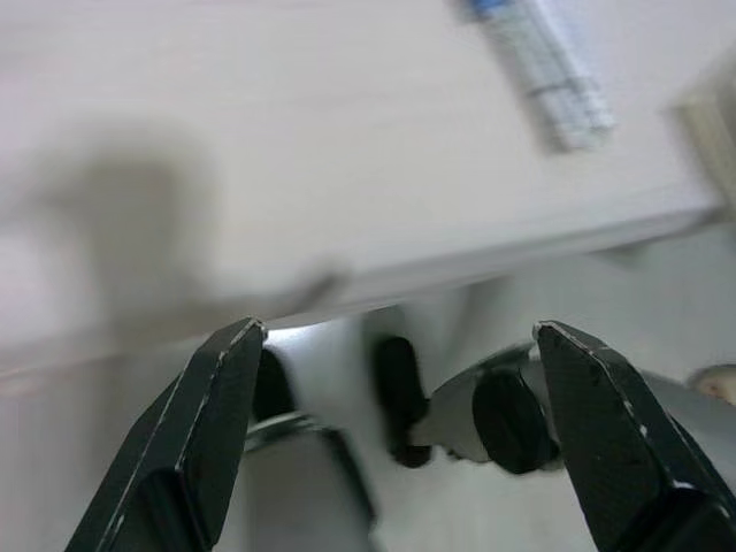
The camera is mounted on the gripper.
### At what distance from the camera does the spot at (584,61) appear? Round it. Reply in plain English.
The depth of the spot at (584,61) is 29 centimeters.

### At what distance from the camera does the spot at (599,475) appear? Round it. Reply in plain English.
The depth of the spot at (599,475) is 8 centimeters.

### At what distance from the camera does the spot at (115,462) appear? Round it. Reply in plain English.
The depth of the spot at (115,462) is 7 centimeters.

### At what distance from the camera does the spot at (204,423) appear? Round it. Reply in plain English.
The depth of the spot at (204,423) is 7 centimeters.

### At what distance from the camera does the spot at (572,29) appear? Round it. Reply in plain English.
The depth of the spot at (572,29) is 28 centimeters.

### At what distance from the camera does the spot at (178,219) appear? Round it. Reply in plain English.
The depth of the spot at (178,219) is 22 centimeters.

